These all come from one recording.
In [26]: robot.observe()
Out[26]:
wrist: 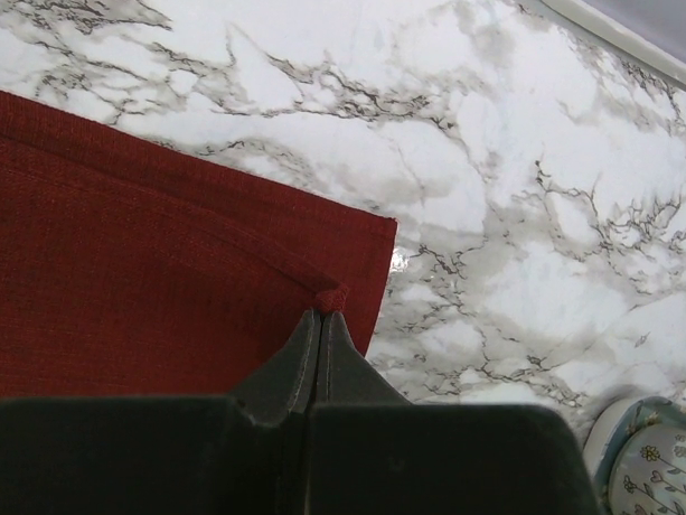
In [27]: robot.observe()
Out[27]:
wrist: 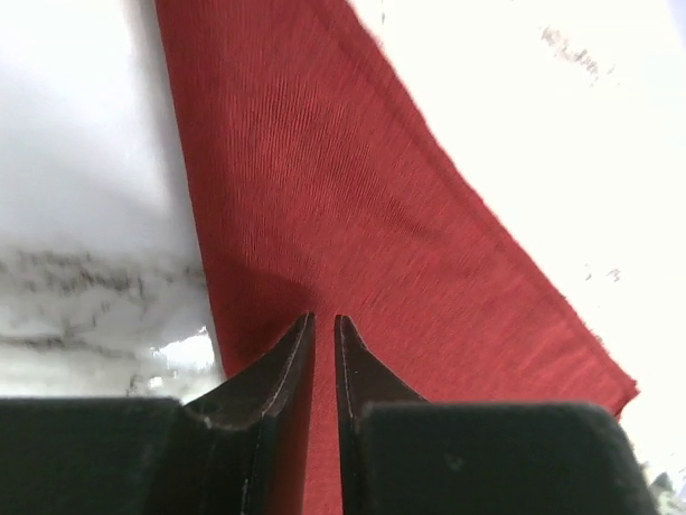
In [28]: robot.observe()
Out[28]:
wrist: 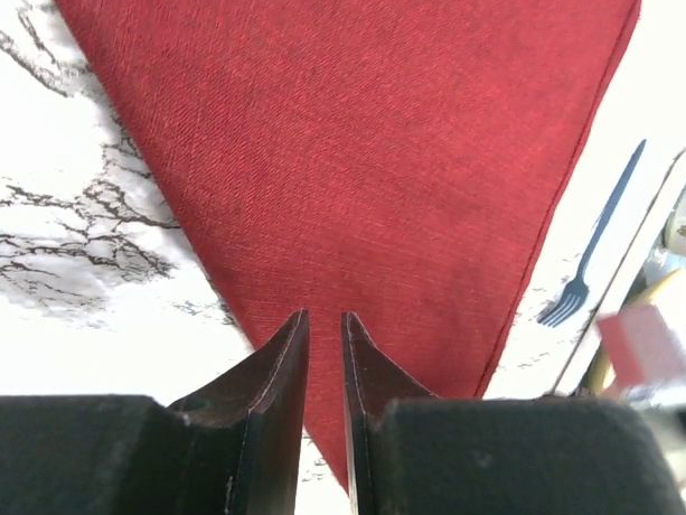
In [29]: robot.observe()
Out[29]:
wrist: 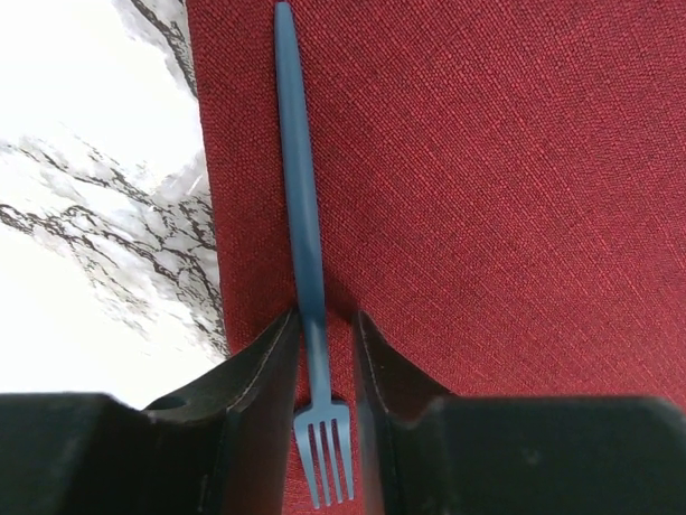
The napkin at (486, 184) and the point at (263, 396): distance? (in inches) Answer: approximately 3.7 in
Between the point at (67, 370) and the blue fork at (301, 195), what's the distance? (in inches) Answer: approximately 4.0 in
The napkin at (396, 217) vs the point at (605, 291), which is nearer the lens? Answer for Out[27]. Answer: the napkin at (396, 217)
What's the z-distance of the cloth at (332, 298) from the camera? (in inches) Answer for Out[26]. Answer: approximately 8.0 in
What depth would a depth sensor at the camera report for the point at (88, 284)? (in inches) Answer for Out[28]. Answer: approximately 5.8 in
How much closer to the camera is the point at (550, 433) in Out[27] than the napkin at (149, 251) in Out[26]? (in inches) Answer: 5.7 in
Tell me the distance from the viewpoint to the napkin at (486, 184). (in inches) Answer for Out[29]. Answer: approximately 5.4 in
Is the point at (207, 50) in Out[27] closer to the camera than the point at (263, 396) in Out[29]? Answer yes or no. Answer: no
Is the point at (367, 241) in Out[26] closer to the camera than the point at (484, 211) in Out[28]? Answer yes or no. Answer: yes
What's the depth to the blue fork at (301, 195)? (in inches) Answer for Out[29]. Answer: approximately 4.9 in
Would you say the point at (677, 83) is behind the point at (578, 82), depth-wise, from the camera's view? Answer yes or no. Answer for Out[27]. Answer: yes
